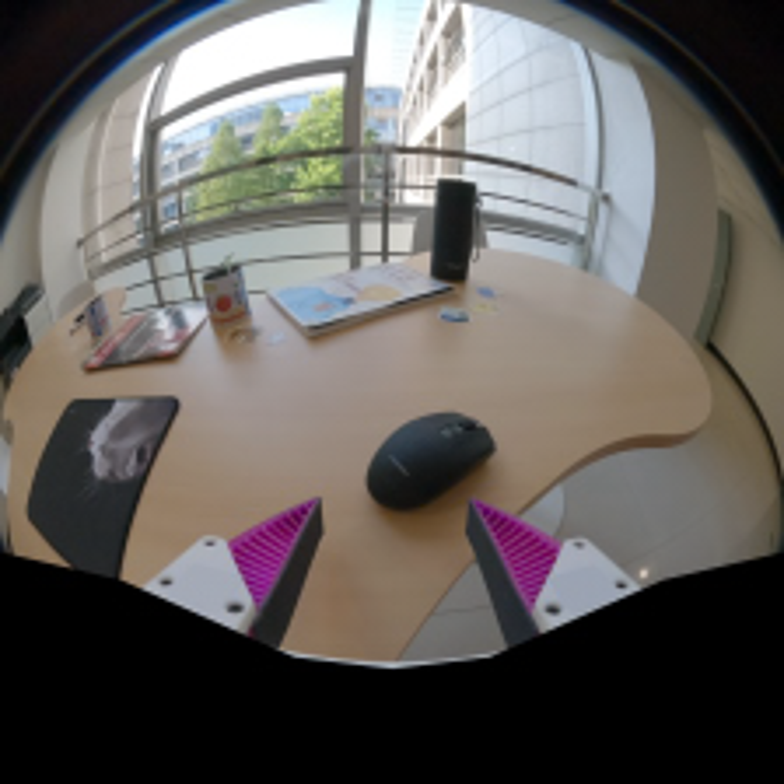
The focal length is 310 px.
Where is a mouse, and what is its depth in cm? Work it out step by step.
Position in the image: (421, 460)
Endpoints: (404, 429), (446, 485)
Size in pixels = √((446 - 404)² + (485 - 429)²) = 70 px
Real size ≈ 5.1 cm
Distance = focal length × real size / size in pixels = 310 × 5.1 / 70 = 22.6 cm
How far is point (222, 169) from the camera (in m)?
1.195
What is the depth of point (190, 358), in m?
0.360
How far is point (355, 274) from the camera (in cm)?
56.7
